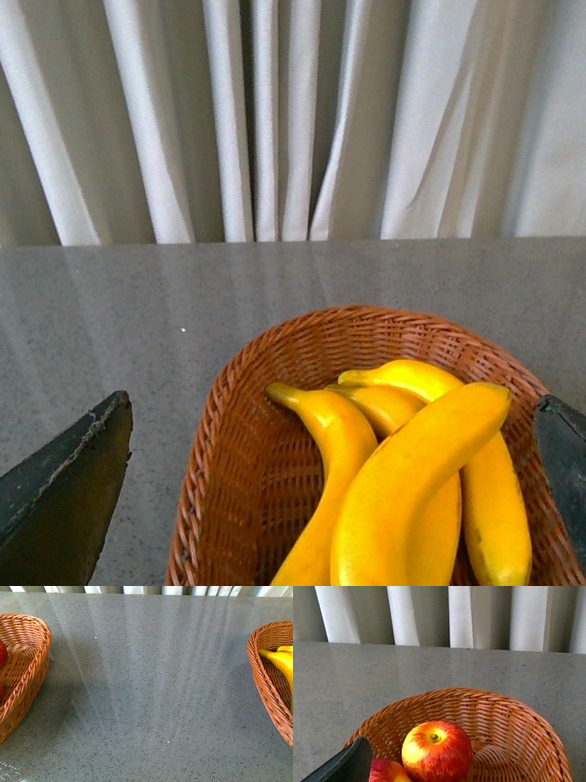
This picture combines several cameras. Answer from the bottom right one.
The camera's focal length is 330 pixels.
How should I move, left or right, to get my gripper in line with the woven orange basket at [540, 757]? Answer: Right.
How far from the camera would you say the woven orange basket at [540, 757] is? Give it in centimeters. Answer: Approx. 36.0 centimetres.
